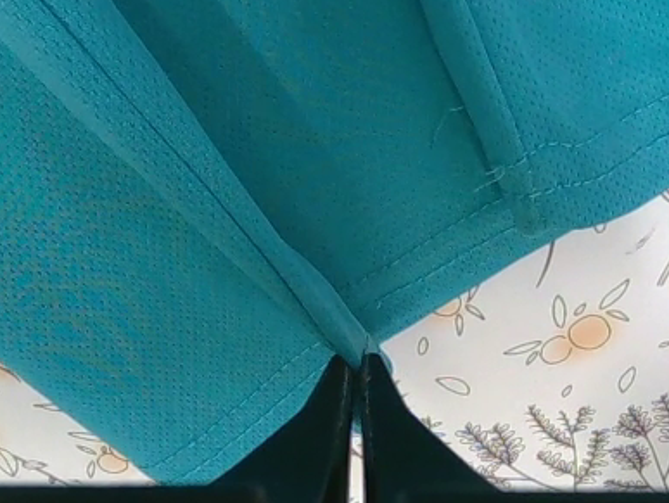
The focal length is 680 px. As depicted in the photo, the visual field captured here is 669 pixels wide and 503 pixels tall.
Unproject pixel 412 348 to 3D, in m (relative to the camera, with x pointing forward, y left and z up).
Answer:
(0.176, -0.020, -0.025)

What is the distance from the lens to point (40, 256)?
0.145 meters

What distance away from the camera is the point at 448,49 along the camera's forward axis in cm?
13.3

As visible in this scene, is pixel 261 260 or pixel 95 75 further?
pixel 261 260

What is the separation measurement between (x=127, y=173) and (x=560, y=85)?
0.289 ft

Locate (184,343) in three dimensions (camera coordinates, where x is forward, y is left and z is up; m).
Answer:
(0.158, 0.035, -0.021)

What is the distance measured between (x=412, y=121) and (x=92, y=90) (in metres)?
0.062

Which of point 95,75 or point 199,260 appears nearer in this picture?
point 95,75

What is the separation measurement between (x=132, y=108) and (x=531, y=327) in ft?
0.363

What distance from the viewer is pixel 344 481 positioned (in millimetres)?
78

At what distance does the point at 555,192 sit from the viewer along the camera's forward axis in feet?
0.465

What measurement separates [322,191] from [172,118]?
36 millimetres

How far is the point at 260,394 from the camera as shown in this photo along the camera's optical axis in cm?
16.5

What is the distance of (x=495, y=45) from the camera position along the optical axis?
0.130 m

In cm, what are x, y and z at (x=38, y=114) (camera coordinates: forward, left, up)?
(13.2, 5.6, 2.6)

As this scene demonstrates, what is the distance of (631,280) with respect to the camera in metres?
0.168

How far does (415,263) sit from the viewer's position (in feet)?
0.514

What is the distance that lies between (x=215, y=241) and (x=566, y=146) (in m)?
0.075

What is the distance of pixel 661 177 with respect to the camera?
0.449 ft

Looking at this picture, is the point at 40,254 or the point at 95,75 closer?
the point at 95,75

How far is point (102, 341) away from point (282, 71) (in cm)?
7.3
